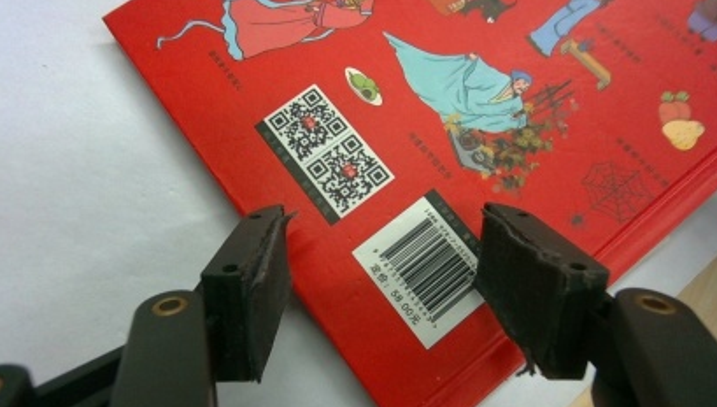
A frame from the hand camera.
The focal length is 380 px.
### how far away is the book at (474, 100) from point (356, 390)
96 mm

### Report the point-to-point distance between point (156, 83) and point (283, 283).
81 mm

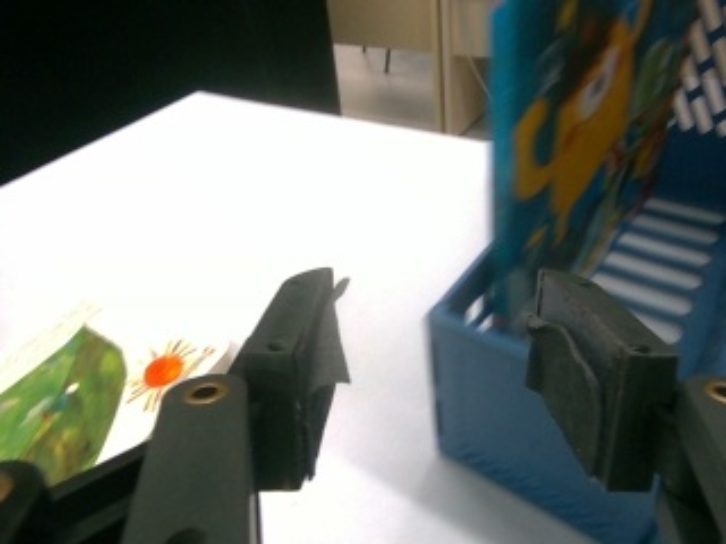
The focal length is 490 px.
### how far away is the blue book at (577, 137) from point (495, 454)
130 mm

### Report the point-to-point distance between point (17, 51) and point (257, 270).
1049 mm

